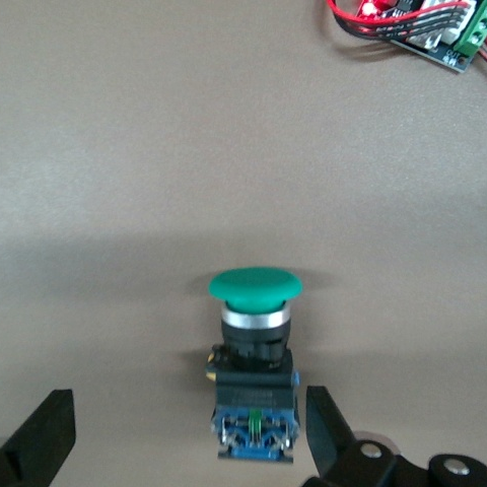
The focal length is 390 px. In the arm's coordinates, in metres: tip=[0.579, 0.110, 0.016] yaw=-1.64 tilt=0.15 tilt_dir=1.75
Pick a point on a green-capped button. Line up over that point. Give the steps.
Green-capped button: pixel (251, 289)
Spot straight below the gripper: (204, 368)
Error right in the picture ≈ 0.024 m
Error up in the picture ≈ 0.044 m
Picture right, in the arm's axes = (cos(yaw), sin(yaw)) = (cos(-1.64), sin(-1.64)) = (-0.069, -0.998)
Picture up, in the arm's axes = (-sin(yaw), cos(yaw)) = (0.998, -0.069)
Move = error right · picture right + error up · picture up = 0.024 · (-0.069, -0.998) + 0.044 · (0.998, -0.069) = (0.042, -0.027) m
Goal = tip + move = (0.579, 0.110) + (0.042, -0.027) = (0.621, 0.083) m
Length of the move = √(0.042² + (-0.027)²) = 0.050 m
Lined up before moving (within 0.02 m)? 0.050 ≥ 0.02, so no
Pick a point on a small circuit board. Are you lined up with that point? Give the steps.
Small circuit board: pixel (454, 45)
Spot straight below the gripper: (204, 368)
Error right in the picture ≈ 0.104 m
Error up in the picture ≈ 0.140 m
Picture right, in the arm's axes = (cos(yaw), sin(yaw)) = (cos(-1.64), sin(-1.64)) = (-0.069, -0.998)
Picture up, in the arm's axes = (-sin(yaw), cos(yaw)) = (0.998, -0.069)
Move = error right · picture right + error up · picture up = 0.104 · (-0.069, -0.998) + 0.140 · (0.998, -0.069) = (0.133, -0.113) m
Goal = tip + move = (0.579, 0.110) + (0.133, -0.113) = (0.712, -0.003) m
Length of the move = √(0.133² + (-0.113)²) = 0.175 m
Lined up (within 0.02 m)? 0.175 ≥ 0.02, so no
